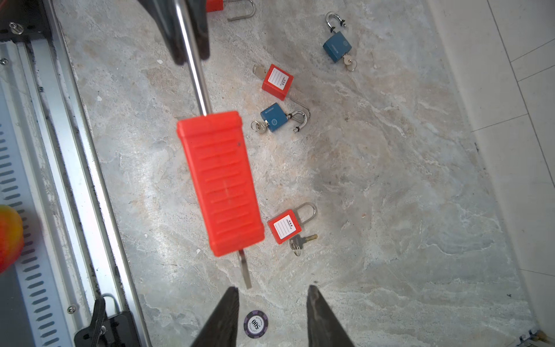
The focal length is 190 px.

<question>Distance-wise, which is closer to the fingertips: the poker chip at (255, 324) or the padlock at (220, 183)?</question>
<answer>The fingertips lie closer to one of the poker chip at (255, 324) and the padlock at (220, 183): the padlock.</answer>
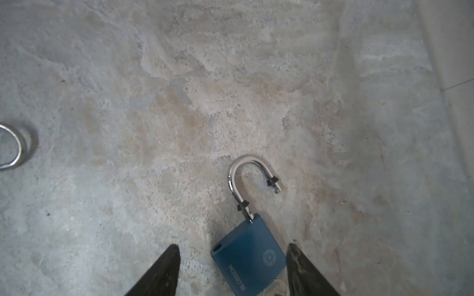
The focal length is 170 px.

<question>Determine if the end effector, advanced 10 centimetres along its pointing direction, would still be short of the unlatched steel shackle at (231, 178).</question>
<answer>nope</answer>
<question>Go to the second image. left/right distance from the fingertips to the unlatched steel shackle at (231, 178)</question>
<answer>Taken left-right from the claw, the unlatched steel shackle at (231, 178) is located 0.4 centimetres to the right.</answer>
